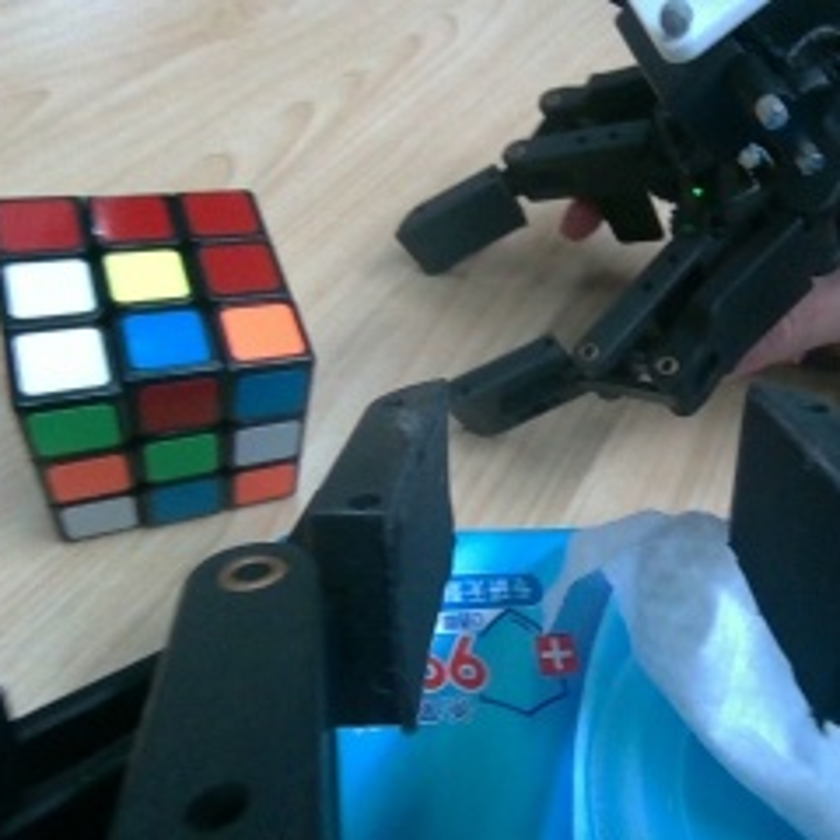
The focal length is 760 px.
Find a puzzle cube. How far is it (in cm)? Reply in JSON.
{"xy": [152, 323], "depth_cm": 15.5}
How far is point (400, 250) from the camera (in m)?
0.272
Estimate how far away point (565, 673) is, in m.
0.124
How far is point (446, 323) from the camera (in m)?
0.257
